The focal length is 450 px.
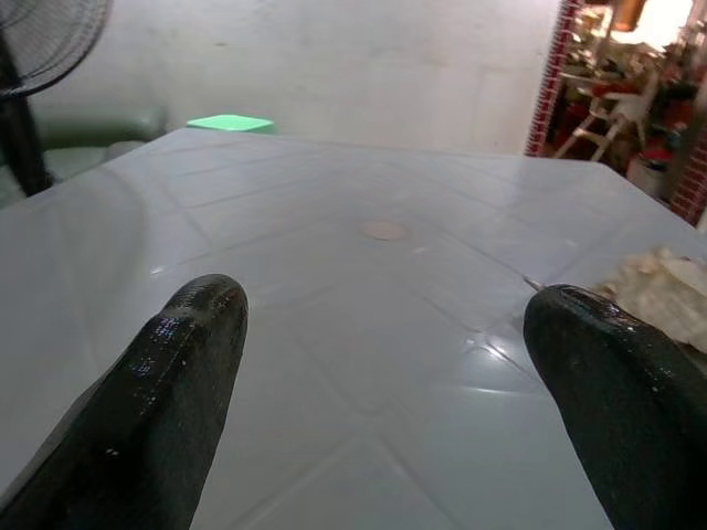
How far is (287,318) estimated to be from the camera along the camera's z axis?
0.30 m

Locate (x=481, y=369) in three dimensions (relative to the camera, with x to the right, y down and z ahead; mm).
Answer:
(75, 63, 271)

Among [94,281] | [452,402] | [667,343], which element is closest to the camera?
[667,343]

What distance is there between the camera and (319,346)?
0.28 metres

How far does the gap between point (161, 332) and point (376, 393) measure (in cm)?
18.8

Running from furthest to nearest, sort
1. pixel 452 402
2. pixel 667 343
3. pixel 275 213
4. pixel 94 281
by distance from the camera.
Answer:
pixel 275 213 → pixel 94 281 → pixel 452 402 → pixel 667 343

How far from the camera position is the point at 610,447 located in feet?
0.24

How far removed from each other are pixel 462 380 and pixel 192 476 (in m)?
0.21

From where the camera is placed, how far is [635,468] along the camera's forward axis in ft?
0.22

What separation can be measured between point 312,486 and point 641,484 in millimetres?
155

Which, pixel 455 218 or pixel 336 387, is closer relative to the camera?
pixel 336 387

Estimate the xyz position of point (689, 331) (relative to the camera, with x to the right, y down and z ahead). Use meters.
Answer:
(0.221, 0.045, 0.297)

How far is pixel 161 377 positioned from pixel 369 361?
21.5 cm

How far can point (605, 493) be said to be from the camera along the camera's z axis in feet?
0.24

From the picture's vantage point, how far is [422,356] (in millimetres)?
279

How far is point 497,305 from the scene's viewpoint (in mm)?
341

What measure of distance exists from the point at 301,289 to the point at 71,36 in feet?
1.92

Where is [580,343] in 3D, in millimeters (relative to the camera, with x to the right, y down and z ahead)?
(41, 15, 82)

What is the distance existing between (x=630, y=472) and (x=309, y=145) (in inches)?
33.06

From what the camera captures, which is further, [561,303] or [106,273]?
[106,273]

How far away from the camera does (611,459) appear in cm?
7.3

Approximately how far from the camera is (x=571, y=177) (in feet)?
2.55

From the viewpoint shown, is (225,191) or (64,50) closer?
(225,191)
